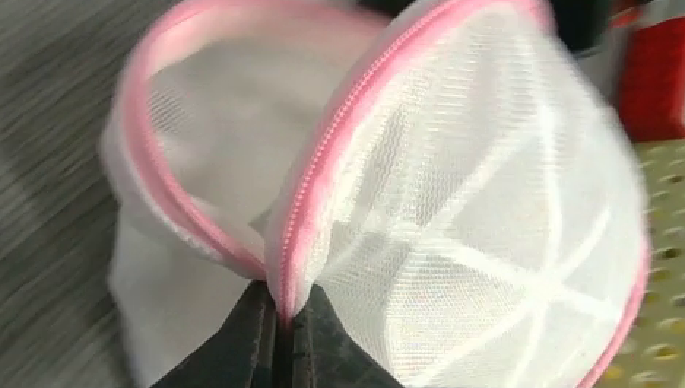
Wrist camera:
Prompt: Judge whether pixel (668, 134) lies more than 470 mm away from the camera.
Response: no

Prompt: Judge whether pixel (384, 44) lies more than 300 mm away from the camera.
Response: no

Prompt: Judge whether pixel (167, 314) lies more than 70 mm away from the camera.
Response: yes

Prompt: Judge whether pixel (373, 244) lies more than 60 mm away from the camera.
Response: yes

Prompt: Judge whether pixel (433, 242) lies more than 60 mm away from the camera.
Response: yes

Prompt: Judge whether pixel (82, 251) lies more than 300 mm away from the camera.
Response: no

